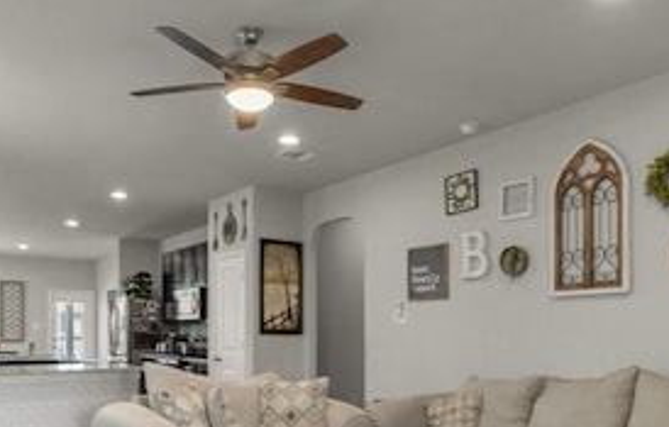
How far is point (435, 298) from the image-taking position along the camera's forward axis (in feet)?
16.5

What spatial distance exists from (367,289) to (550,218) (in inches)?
73.3

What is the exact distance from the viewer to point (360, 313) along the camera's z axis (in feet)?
22.8

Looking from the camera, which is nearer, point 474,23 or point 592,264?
point 474,23

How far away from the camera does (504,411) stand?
3988mm

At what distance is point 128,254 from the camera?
972 cm

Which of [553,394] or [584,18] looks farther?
[553,394]

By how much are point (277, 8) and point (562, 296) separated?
2570 millimetres

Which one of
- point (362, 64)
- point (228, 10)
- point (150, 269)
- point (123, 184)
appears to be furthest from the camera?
point (150, 269)

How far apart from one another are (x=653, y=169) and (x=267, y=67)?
2.31 meters

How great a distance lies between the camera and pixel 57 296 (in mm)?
11551

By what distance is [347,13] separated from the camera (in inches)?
117

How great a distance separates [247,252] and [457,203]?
214cm

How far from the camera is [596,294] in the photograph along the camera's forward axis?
13.2ft

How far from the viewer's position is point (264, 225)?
6.17 metres

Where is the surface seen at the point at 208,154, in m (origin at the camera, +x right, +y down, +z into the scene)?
(-1.03, -0.44, 5.11)

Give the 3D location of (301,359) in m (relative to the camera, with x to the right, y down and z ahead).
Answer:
(-0.35, 1.48, 6.20)

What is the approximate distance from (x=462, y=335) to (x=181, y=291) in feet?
15.6

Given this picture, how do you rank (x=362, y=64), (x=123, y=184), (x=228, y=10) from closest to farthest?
(x=228, y=10) < (x=362, y=64) < (x=123, y=184)

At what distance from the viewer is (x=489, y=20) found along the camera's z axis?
10.3 feet

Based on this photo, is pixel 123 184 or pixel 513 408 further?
pixel 123 184

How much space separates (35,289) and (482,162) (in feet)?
31.2

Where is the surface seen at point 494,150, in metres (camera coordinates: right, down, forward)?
(1.10, -0.41, 4.78)
